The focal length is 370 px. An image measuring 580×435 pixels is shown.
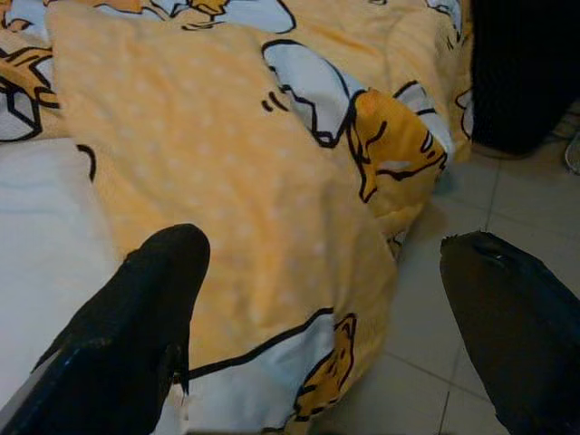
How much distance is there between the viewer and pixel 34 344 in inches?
9.86

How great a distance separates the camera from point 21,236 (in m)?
0.30

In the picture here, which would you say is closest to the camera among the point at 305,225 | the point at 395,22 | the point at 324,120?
the point at 305,225

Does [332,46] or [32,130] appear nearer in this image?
[32,130]

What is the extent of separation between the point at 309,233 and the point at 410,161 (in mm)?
186

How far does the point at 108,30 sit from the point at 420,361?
0.84 meters

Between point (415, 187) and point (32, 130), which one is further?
point (415, 187)

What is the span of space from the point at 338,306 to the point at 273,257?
110 millimetres

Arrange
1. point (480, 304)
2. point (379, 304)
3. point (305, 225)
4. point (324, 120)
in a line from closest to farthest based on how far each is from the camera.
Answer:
point (480, 304) → point (305, 225) → point (324, 120) → point (379, 304)

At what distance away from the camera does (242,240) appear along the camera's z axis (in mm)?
285

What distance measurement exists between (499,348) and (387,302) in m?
0.41

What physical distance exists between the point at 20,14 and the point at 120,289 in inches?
24.30

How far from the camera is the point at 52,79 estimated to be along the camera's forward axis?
0.36 meters

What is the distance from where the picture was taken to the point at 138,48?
37.1cm

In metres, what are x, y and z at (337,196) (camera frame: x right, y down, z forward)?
(0.040, -0.020, 0.331)

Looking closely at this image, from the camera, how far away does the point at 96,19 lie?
0.38 m

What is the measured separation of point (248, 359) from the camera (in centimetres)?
27.8

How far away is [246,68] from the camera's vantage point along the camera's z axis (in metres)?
0.35

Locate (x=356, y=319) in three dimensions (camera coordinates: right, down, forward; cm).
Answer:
(7.3, 11.4, 42.1)

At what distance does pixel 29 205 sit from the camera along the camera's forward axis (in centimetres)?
32.1

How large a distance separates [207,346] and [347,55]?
0.38 m

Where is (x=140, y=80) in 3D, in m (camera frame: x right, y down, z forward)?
(-0.146, -0.133, 0.354)

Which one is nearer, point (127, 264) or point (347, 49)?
point (127, 264)
